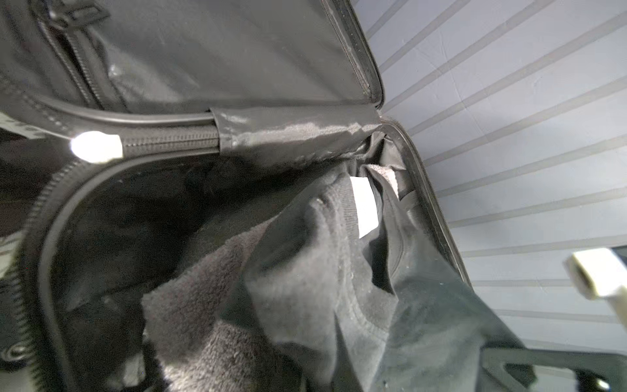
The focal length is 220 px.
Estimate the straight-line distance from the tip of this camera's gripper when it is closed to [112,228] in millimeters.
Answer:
103

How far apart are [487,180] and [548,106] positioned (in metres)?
0.108

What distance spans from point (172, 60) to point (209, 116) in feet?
0.180

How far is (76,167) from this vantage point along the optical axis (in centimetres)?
8.4

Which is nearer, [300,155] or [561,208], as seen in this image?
[300,155]

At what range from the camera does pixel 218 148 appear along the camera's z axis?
0.408 ft

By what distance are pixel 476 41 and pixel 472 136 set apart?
0.119 meters

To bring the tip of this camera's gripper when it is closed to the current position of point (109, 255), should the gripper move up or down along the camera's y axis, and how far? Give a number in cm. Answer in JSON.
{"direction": "up", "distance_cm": 2.5}

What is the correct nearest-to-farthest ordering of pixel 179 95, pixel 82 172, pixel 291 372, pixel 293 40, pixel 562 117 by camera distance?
pixel 291 372 < pixel 82 172 < pixel 179 95 < pixel 293 40 < pixel 562 117

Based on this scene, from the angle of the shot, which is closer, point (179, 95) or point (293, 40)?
point (179, 95)

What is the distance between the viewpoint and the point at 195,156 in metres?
0.116

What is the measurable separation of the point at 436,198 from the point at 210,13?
0.336 metres

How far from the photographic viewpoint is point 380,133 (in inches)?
12.22

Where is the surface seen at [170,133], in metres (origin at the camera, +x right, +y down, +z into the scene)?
(-0.067, -0.028, 0.103)

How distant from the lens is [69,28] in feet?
0.346

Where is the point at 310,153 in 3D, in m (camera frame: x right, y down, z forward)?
(-0.003, -0.038, 0.205)

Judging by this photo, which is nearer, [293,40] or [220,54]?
[220,54]

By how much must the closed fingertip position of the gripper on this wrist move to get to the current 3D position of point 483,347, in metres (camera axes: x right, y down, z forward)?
(0.149, 0.072, 0.098)

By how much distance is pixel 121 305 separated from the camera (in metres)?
0.103

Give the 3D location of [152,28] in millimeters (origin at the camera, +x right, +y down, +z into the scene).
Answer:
(-100, -98, 136)

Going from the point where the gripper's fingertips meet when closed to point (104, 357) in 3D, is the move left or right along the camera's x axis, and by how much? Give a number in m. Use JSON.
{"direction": "left", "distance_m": 0.086}

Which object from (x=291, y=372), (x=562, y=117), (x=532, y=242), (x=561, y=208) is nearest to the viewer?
(x=291, y=372)

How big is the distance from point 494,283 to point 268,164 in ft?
1.457

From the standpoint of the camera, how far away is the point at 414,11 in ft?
1.076

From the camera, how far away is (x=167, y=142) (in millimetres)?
103

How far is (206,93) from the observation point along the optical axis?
146mm

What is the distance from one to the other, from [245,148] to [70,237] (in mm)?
84
